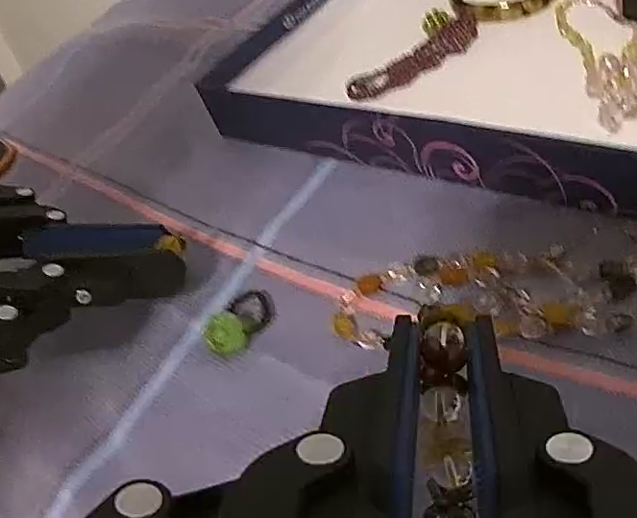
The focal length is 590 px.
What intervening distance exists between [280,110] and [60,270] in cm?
11.7

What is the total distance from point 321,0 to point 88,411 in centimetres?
25.7

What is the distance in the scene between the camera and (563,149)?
0.168 m

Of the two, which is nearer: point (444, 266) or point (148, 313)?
point (444, 266)

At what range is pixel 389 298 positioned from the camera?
0.631 feet

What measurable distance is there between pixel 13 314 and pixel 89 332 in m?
0.077

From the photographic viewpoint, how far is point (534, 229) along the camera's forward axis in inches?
7.36

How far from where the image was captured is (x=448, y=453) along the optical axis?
4.94 inches

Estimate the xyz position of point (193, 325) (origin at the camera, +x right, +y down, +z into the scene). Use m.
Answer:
(-0.047, 0.025, 0.218)

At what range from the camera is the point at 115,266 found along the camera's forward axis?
0.203m

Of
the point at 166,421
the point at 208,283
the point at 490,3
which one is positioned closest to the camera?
the point at 166,421

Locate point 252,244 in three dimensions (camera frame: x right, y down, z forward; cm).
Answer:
(-2.7, -0.5, 23.6)

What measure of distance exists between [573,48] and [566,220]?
0.108m

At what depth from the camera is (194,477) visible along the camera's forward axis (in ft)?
0.573

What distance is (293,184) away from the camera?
252 millimetres

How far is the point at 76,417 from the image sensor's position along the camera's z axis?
0.684 feet

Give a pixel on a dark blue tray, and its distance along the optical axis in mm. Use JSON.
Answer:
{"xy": [530, 167], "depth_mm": 182}
